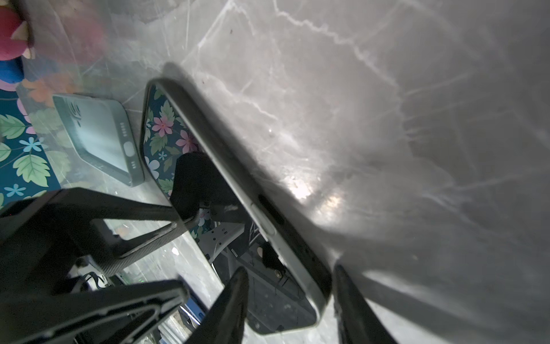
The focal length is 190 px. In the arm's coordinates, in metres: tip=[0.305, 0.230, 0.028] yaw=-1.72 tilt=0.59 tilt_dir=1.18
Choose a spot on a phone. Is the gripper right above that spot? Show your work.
Phone: at (302, 271)
Spot straight below the gripper: (289, 270)
Offset right in the picture ≈ 0.008 m
Offset up in the picture ≈ 0.005 m
Picture right, in the arm's axes = (cos(yaw), sin(yaw)) = (cos(-1.72), sin(-1.72)) = (-0.149, -0.989)
Picture up, in the arm's axes = (-sin(yaw), cos(yaw)) = (0.989, -0.149)
Move = offset right · picture right + offset up · picture up = 0.008 · (-0.149, -0.989) + 0.005 · (0.989, -0.149) = (0.004, -0.009) m
Goal = tip + move = (0.305, 0.230) + (0.004, -0.009) = (0.309, 0.221) m
Distance to move = √(0.004² + (-0.009)²) = 0.010 m
Lined up (within 0.02 m)? 0.010 < 0.02, so yes
